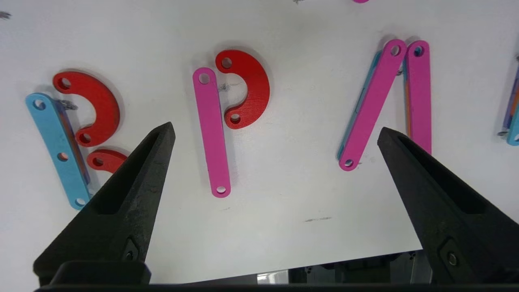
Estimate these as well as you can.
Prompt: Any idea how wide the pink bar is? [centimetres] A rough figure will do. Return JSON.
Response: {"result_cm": 2}

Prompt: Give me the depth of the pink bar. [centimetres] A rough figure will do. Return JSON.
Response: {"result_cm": 24}

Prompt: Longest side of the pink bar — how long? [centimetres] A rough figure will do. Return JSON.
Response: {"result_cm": 13}

